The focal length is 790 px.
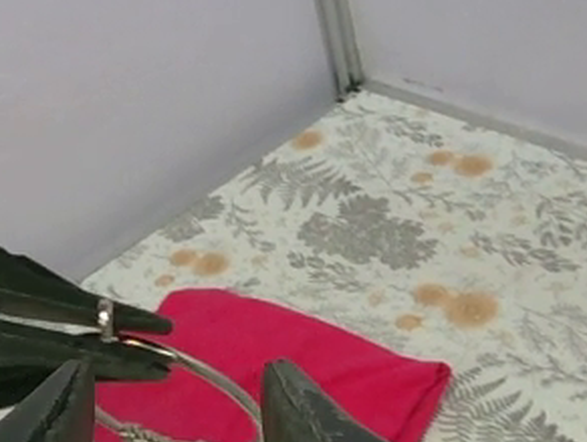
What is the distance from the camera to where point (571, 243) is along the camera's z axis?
768mm

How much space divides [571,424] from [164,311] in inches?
14.66

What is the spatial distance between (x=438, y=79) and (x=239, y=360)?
1.580ft

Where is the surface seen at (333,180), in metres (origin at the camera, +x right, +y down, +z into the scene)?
(0.044, -0.045, 0.929)

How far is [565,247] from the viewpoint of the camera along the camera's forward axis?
0.77m

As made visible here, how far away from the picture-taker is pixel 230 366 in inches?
27.49

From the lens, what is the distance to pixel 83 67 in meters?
0.87

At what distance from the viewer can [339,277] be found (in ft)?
2.62

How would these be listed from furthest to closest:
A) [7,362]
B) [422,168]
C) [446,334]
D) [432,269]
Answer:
[422,168] > [432,269] > [446,334] > [7,362]

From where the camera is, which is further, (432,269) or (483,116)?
(483,116)

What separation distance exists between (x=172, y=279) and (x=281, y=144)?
294 millimetres

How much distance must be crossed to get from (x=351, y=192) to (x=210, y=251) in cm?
17.1

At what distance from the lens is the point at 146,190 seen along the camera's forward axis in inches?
38.79

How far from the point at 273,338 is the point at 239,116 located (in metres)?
0.40

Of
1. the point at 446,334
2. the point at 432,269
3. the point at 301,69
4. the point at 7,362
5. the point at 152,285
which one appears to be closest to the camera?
the point at 7,362

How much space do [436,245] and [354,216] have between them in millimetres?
103

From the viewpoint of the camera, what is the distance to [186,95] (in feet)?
3.20

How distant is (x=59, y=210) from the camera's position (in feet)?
2.99

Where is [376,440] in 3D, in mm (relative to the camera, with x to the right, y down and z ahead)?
(10, 28, 102)

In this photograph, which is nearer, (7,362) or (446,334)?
(7,362)

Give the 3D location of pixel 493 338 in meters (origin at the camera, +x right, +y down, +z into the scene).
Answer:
(0.168, 0.101, 0.697)

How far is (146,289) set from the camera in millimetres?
848

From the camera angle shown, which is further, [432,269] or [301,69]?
[301,69]
